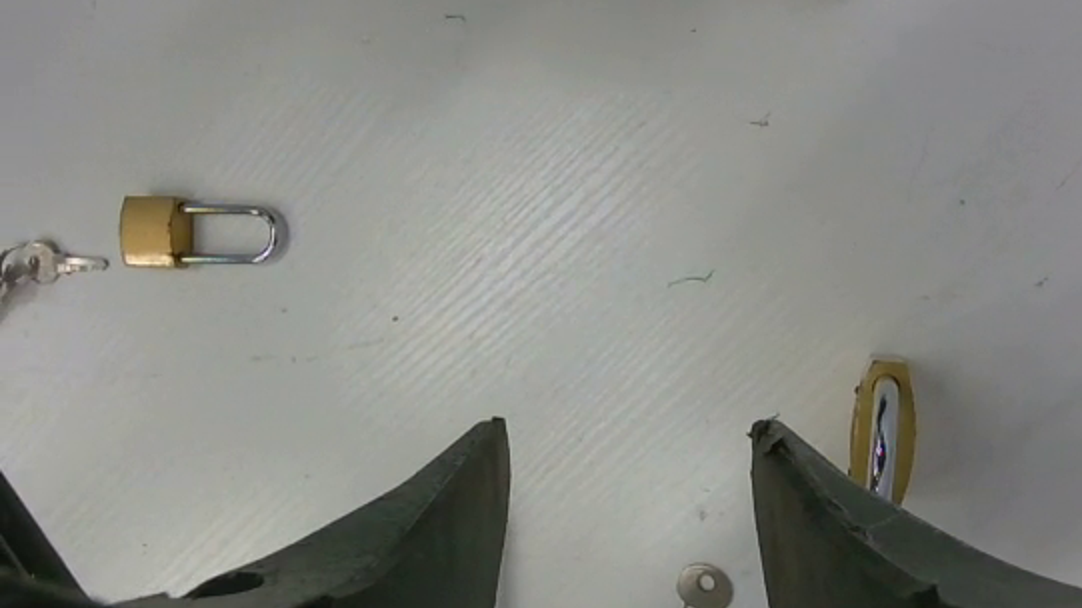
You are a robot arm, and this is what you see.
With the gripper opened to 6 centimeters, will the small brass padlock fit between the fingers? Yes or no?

Yes.

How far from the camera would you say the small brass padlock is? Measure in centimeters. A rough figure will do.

32

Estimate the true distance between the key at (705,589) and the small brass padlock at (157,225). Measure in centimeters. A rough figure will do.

27

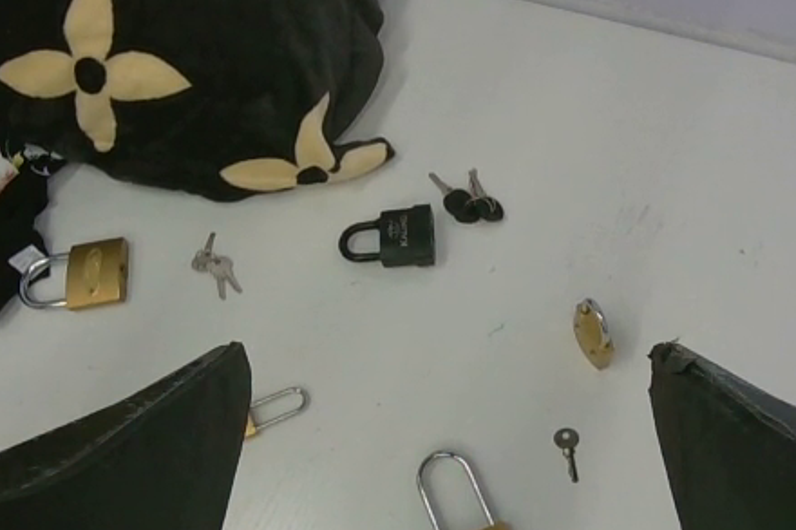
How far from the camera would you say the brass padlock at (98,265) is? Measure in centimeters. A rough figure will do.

65

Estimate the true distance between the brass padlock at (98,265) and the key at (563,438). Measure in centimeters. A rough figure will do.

45

